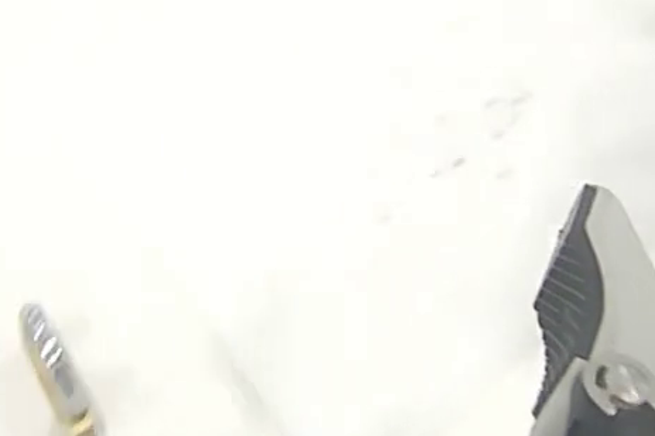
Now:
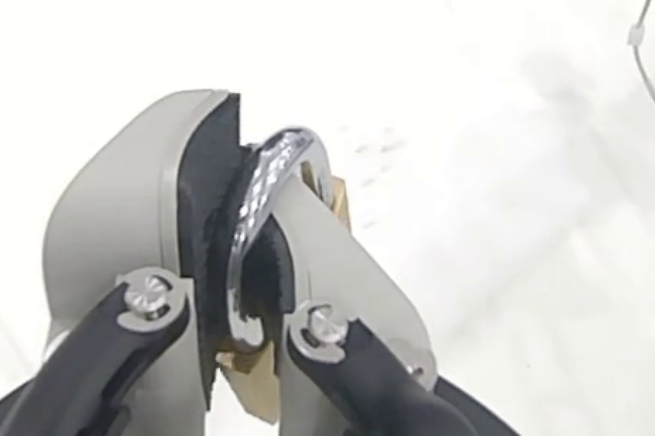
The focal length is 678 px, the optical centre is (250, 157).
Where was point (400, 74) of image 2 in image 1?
[514, 37]
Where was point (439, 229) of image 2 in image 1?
[565, 186]
